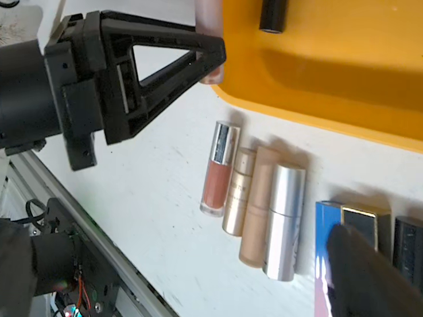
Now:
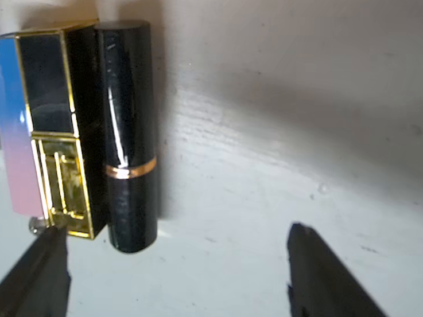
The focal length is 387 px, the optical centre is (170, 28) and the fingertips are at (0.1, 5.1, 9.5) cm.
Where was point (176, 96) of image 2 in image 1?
out of view
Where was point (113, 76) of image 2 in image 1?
[408, 253]
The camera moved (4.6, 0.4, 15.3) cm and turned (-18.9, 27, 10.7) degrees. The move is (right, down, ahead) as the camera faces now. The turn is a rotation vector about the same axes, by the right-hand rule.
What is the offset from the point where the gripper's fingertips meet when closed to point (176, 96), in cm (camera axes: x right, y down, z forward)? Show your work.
In image 1: out of view, so can't triangulate
Estimated depth ~ 14.5 cm
Right of the camera = (x - centre x) * depth / focal length = (176 - 170) * 14.5 / 387 = 0.2 cm
Down from the camera = (y - centre y) * depth / focal length = (96 - 28) * 14.5 / 387 = 2.5 cm
Offset = (right, down, depth) - fingertips = (0.2, 2.5, 14.5) - (0.1, 5.1, 9.5) = (0.1, -2.6, 5.0) cm
Between the fingers? no
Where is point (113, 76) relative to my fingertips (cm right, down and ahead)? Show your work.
In image 1: (408, 253)
Lens distortion: small
Corrected for the turn = (408, 253) rotated by (18.9, -27, -10.7) degrees = (207, 63)
Shift in x = 207 - 113 = 94 px
Pixels from centre = 207 - 170 = 37 px
Depth = (focal length * move right - pixels from centre * move ahead) / shift = (387 * 4.6 - 37 * 15.3) / 94 = (1780.2 - 566.1) / 94 = 1214.1 / 94 = 12.9 cm
Right of the camera = (x - centre x) * depth / focal length = (113 - 170) * 12.9 / 387 = -1.9 cm
Down from the camera = (y - centre y) * depth / focal length = (76 - 28) * 12.9 / 387 = 1.6 cm
Offset = (right, down, depth) - fingertips = (-1.9, 1.6, 12.9) - (0.1, 5.1, 9.5) = (-2.0, -3.5, 3.4) cm
Between the fingers? no
